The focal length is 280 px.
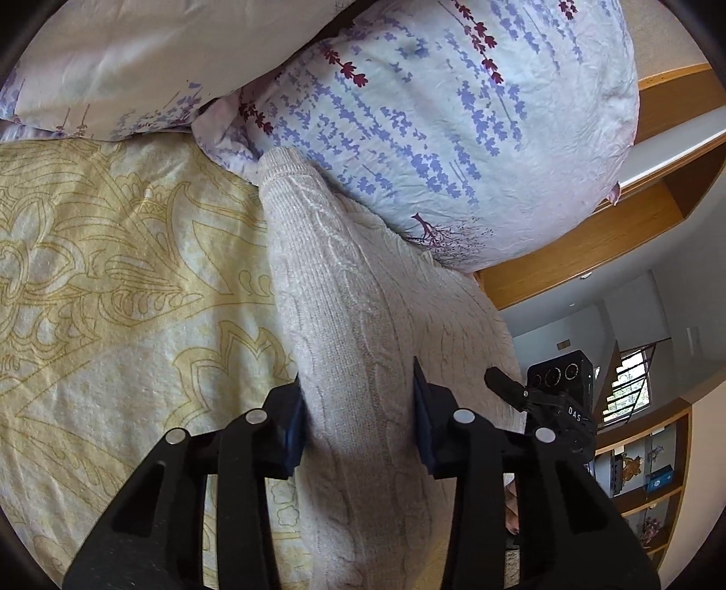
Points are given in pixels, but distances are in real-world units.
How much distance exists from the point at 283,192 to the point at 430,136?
110 millimetres

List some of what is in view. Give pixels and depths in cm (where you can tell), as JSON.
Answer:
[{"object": "wooden headboard", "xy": [590, 235], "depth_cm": 116.8}, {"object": "yellow patterned bedspread", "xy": [113, 282]}, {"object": "cream cable-knit sweater", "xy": [326, 272]}, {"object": "large floral pillow", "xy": [453, 113], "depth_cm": 14.7}]

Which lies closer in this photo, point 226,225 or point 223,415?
point 223,415

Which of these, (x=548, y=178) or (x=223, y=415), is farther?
(x=548, y=178)

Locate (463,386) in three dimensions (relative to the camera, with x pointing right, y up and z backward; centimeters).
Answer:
(6.9, -6.2, -17.5)

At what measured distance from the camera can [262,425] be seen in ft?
0.24

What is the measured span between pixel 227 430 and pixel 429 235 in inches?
9.82

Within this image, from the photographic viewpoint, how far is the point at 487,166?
184 millimetres

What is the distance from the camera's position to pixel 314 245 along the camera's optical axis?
117mm

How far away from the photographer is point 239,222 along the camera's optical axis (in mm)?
150

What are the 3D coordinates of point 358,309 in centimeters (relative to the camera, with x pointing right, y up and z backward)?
(-0.1, -0.5, -10.5)

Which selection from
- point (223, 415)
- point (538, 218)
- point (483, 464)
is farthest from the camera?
point (538, 218)

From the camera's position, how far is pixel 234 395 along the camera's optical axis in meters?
0.11

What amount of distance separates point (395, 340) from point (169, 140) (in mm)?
174

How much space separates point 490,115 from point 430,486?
21.8cm

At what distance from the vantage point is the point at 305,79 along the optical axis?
0.13 metres

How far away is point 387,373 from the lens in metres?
0.10

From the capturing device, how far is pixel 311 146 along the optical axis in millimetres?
164
